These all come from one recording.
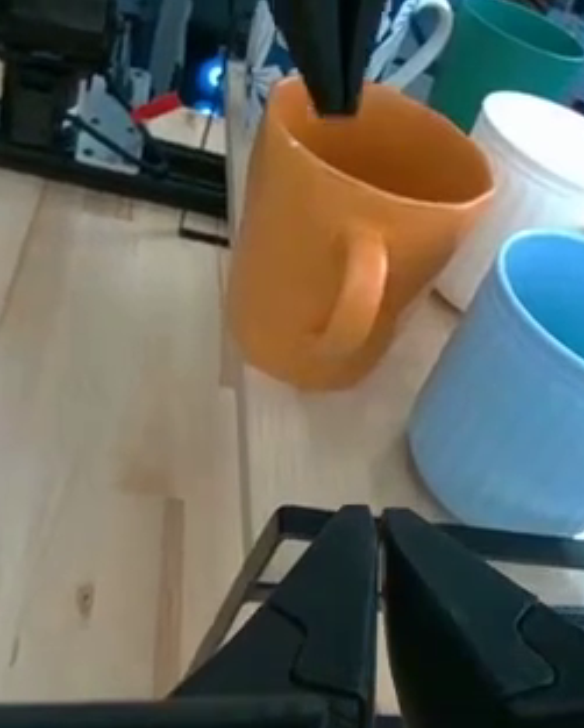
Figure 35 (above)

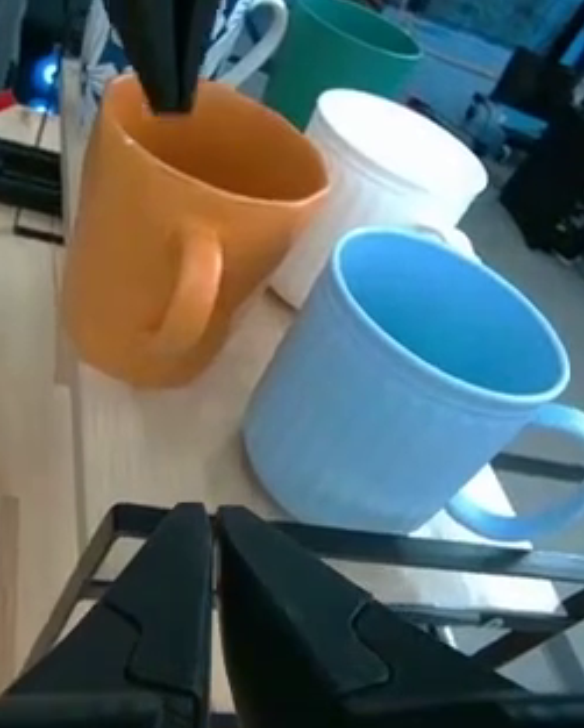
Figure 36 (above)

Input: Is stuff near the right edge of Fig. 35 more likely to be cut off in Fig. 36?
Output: no
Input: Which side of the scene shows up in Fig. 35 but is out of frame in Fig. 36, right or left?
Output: left
